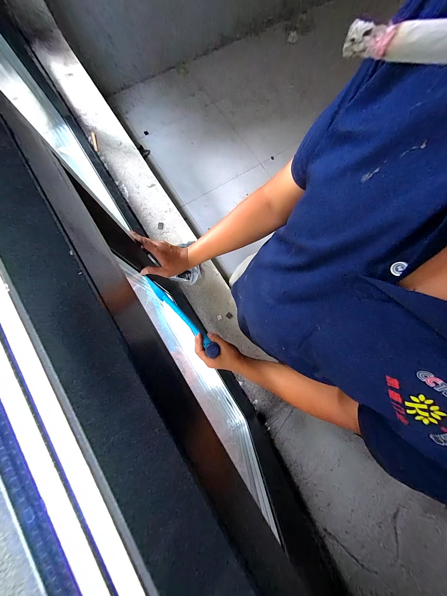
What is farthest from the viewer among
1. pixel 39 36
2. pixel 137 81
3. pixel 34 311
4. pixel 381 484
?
pixel 137 81

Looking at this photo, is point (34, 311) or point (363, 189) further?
point (363, 189)

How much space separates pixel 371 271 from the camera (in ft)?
0.553

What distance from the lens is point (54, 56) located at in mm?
1075

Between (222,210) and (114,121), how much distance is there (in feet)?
2.800

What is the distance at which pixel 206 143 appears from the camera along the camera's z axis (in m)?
1.688

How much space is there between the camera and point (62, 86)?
1019 mm

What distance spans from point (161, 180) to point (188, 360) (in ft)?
5.280

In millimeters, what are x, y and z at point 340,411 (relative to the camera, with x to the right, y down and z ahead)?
(219, 213, 355)

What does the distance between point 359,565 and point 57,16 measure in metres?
2.964

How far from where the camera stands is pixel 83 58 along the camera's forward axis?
1.605m

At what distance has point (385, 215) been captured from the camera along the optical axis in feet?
0.509

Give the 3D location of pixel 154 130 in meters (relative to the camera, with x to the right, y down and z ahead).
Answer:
(-0.612, -1.495, 1.685)

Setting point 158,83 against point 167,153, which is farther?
point 158,83

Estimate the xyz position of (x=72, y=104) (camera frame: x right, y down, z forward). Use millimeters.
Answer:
(-800, -1021, 998)

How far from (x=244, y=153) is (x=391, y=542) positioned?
2202 millimetres

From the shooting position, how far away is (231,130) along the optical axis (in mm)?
1925

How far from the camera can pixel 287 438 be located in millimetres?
590

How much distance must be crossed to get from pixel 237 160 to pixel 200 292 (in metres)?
1.547

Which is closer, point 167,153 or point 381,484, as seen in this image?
point 381,484

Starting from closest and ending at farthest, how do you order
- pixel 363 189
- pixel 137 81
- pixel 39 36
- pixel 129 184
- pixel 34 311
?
1. pixel 34 311
2. pixel 363 189
3. pixel 129 184
4. pixel 39 36
5. pixel 137 81

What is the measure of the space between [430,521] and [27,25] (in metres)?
2.346

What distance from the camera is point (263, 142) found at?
1677mm
